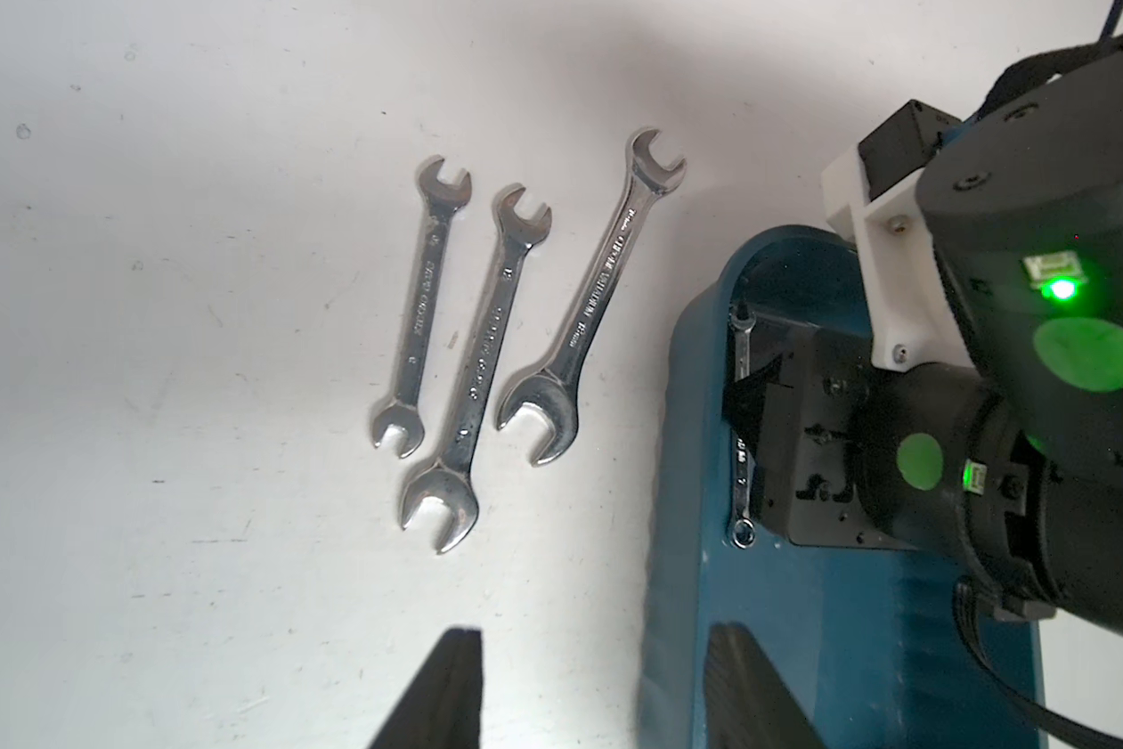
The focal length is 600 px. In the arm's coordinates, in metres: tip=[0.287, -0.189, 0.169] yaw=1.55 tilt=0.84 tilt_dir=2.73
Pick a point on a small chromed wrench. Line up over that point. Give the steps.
Small chromed wrench: pixel (444, 478)
Where the gripper would land: (445, 561)
Gap right in the picture ~ -0.003 m
Gap up in the picture ~ 0.030 m
Picture right, in the arm's axes = (cos(yaw), sin(yaw)) = (cos(1.55), sin(1.55)) = (0.021, 1.000)
Picture up, in the arm's axes = (-sin(yaw), cos(yaw)) = (-1.000, 0.021)
Move = gap right * picture right + gap up * picture up = -0.003 * (0.021, 1.000) + 0.030 * (-1.000, 0.021) = (-0.030, -0.002) m
Goal = tip + move = (0.287, -0.189) + (-0.030, -0.002) = (0.257, -0.191) m
Length of the move = sqrt((-0.030)**2 + (-0.002)**2) = 0.030 m
Lined up to begin with (within 0.02 m)? 0.030 >= 0.02, so no
